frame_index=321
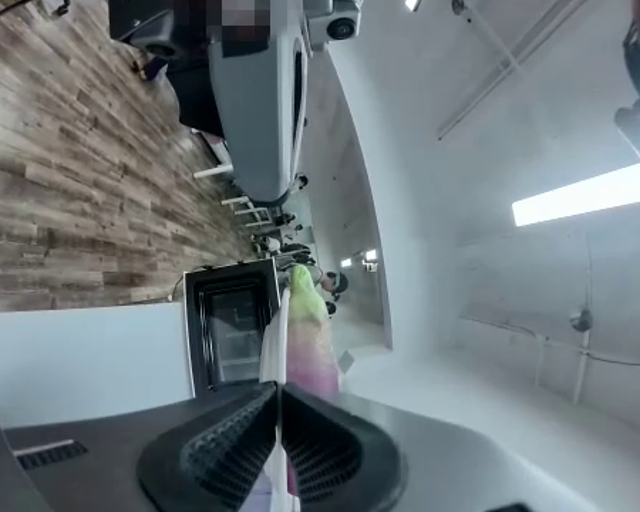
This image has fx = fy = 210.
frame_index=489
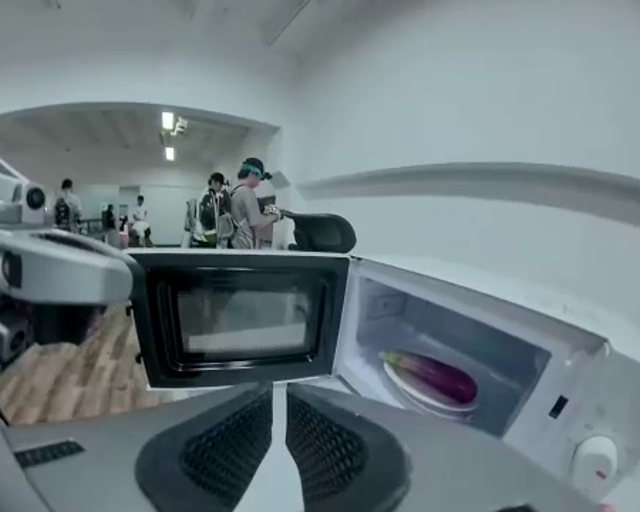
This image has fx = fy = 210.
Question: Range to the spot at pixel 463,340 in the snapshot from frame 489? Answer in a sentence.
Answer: The depth of the spot at pixel 463,340 in the snapshot from frame 489 is 0.44 m.

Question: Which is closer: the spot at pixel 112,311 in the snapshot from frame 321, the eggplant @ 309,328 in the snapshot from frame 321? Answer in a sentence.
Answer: Looking at the spot at pixel 112,311 in the snapshot from frame 321 and the eggplant @ 309,328 in the snapshot from frame 321, the camera sits closer to the eggplant @ 309,328 in the snapshot from frame 321.

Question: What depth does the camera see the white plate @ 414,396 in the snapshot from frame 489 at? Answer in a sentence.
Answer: The white plate @ 414,396 in the snapshot from frame 489 has a depth from the camera of 0.29 m.

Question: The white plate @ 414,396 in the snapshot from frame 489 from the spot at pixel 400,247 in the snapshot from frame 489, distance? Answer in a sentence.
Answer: In the real scene, the white plate @ 414,396 in the snapshot from frame 489 and the spot at pixel 400,247 in the snapshot from frame 489 are separated by 1.34 m, point to point.

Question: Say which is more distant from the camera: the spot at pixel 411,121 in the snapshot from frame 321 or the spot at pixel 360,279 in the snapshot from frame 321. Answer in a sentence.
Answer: Looking at the spot at pixel 411,121 in the snapshot from frame 321 and the spot at pixel 360,279 in the snapshot from frame 321, the one further back is the spot at pixel 360,279 in the snapshot from frame 321.

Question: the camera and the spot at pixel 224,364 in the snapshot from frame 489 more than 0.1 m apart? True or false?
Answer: true

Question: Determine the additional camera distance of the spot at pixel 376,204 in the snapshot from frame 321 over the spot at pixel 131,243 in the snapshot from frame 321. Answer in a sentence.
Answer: Compared with the spot at pixel 131,243 in the snapshot from frame 321, the spot at pixel 376,204 in the snapshot from frame 321 is farther from the lens by 1.59 m.

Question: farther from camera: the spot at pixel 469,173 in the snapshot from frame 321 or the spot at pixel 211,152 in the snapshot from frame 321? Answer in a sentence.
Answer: Out of the spot at pixel 469,173 in the snapshot from frame 321 and the spot at pixel 211,152 in the snapshot from frame 321, the one further from the camera is the spot at pixel 211,152 in the snapshot from frame 321.

